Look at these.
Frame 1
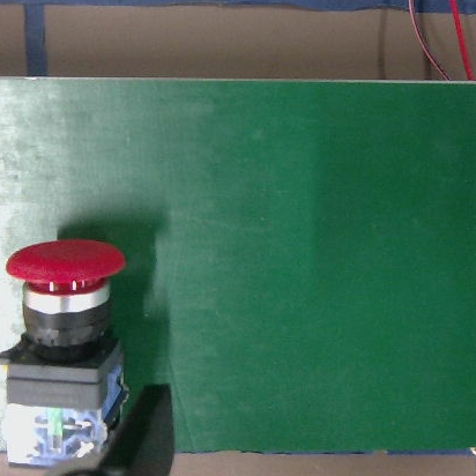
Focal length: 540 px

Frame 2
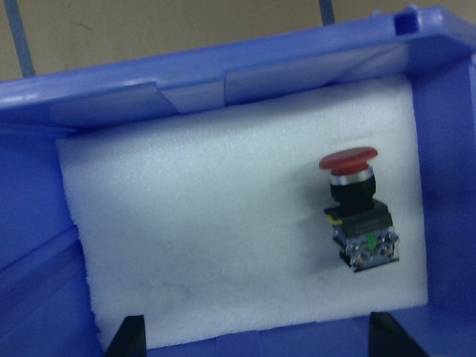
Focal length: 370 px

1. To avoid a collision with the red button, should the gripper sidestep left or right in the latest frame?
left
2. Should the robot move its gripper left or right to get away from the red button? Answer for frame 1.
right
